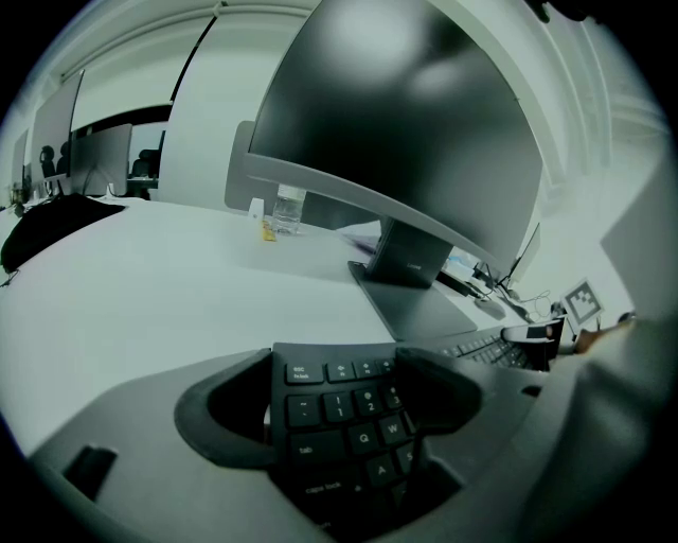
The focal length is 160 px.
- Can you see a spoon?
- no
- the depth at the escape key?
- roughly 84 mm
